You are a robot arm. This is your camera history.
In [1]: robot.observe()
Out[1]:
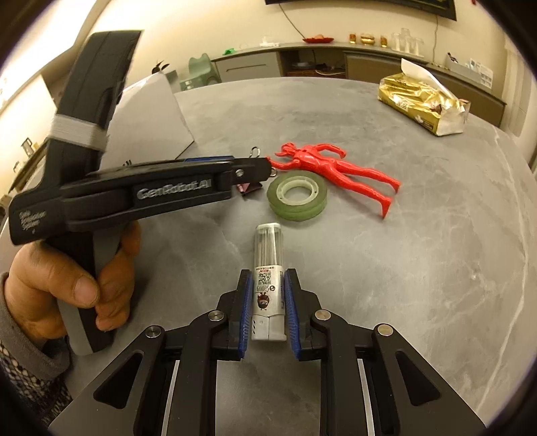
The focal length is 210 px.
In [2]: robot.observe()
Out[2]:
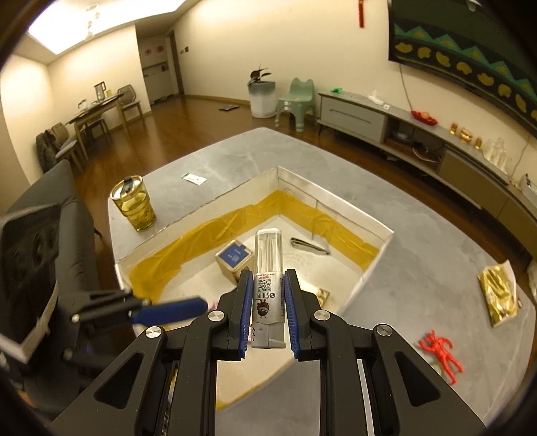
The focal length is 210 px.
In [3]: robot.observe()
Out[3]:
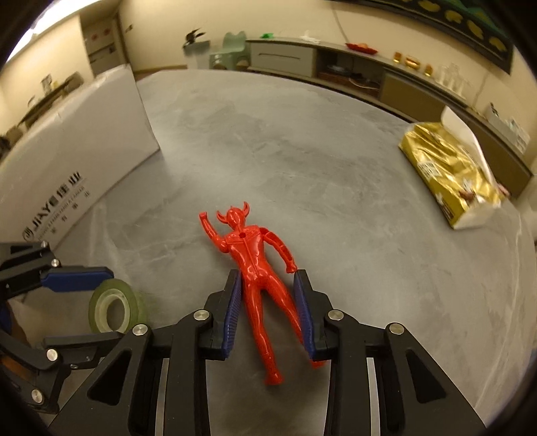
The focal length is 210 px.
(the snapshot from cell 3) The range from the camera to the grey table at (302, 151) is 210 mm.
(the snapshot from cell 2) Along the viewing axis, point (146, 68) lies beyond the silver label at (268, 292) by 3507 mm.
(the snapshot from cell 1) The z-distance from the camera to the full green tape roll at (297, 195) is 168 mm.
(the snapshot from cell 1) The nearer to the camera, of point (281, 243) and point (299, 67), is point (281, 243).
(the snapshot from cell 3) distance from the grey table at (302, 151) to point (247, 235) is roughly 127 mm
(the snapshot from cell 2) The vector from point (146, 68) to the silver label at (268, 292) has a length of 6204 mm.
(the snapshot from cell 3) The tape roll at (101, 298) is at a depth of 100 mm.
